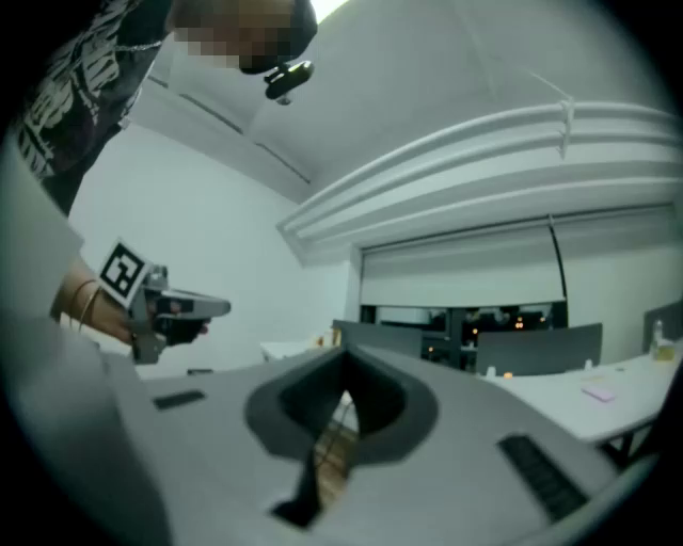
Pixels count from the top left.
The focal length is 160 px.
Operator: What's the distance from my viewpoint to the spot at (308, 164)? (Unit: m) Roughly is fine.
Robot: 2.43
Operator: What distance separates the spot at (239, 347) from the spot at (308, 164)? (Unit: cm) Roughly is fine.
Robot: 283
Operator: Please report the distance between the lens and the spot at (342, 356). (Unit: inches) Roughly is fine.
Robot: 4
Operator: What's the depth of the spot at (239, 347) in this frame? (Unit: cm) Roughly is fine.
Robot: 141
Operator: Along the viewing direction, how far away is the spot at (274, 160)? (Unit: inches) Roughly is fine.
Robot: 79
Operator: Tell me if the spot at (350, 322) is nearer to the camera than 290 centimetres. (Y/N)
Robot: Y
